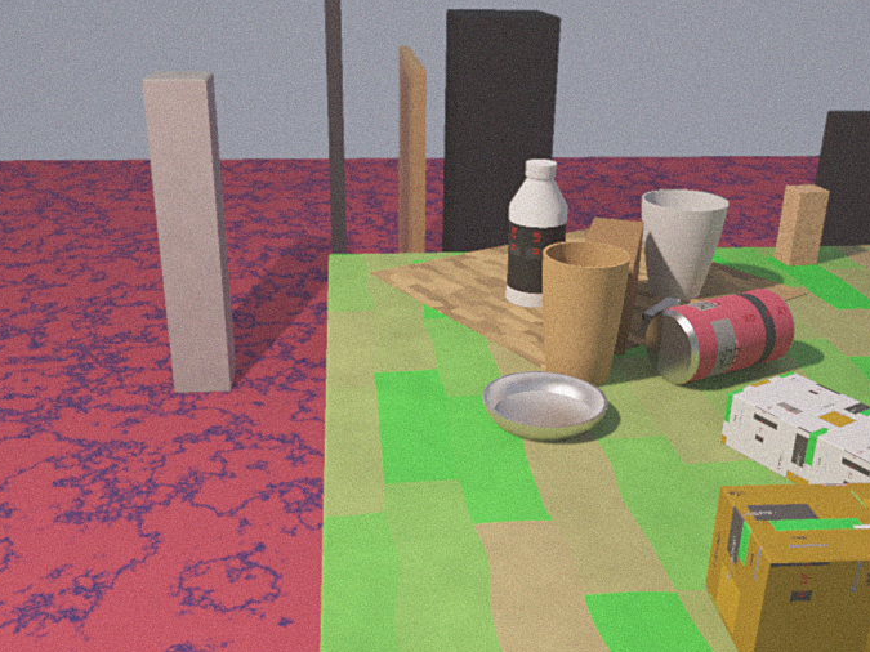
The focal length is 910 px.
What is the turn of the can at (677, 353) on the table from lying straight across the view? around 28 deg
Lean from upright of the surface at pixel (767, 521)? around 90 deg
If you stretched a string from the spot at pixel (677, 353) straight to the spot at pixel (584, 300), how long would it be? around 0.10 m
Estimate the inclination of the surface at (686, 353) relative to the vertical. around 0 deg
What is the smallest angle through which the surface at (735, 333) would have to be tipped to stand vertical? around 28 deg
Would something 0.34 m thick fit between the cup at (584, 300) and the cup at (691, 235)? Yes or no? no
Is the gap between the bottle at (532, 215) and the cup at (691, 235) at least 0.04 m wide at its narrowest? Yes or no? yes
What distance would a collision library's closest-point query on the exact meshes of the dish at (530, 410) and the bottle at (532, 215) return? around 0.19 m
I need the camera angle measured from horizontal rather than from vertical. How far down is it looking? around 22 deg
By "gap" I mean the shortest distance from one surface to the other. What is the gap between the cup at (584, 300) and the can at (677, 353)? around 0.03 m
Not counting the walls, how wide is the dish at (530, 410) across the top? around 0.09 m
